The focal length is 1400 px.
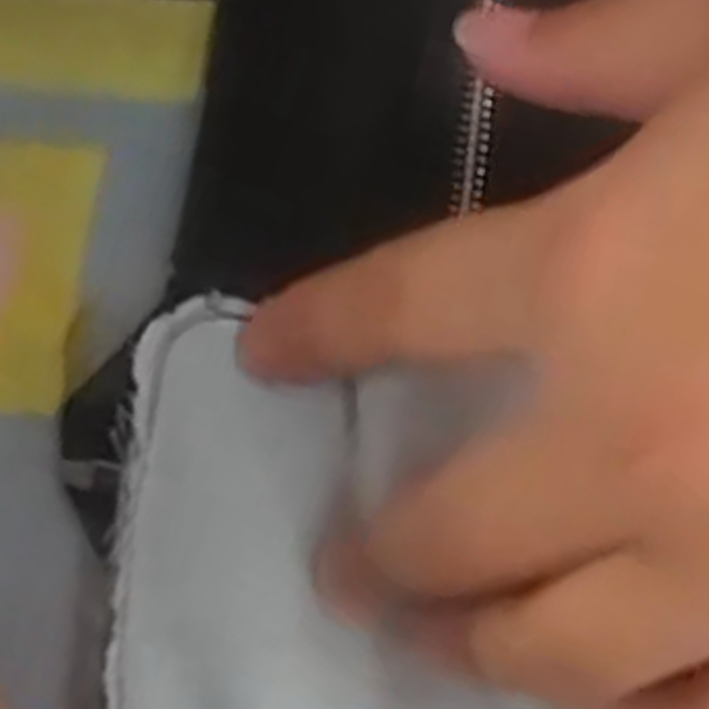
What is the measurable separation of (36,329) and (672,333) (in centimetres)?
15.6

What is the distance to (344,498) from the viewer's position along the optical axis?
0.905 feet

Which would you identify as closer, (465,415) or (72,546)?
(465,415)

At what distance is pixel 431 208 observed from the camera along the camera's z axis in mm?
293

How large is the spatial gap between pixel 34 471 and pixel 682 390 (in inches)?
5.91

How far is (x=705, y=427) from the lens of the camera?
7.49 inches

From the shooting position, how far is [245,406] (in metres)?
0.275

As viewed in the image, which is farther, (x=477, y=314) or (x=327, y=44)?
(x=327, y=44)

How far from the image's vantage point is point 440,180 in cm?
29.4

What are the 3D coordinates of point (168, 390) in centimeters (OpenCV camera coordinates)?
(-3.5, 0.6, 27.3)

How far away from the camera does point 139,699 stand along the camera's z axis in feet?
0.862

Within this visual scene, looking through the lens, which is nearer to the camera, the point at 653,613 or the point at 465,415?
the point at 653,613

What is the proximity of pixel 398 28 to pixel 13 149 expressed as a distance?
88 mm

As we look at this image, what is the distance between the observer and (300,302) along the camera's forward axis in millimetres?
256

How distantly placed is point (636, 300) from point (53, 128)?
165 mm

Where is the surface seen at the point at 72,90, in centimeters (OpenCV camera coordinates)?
(-6.2, -5.9, 31.5)

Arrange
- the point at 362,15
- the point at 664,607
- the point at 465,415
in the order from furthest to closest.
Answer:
1. the point at 362,15
2. the point at 465,415
3. the point at 664,607

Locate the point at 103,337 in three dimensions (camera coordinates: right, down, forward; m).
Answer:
(-0.052, -0.004, 0.299)

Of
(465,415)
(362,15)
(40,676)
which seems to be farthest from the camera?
(362,15)

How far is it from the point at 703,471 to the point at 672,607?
0.025 m

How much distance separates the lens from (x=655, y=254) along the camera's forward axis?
192 millimetres

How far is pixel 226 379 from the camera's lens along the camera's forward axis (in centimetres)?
27.5
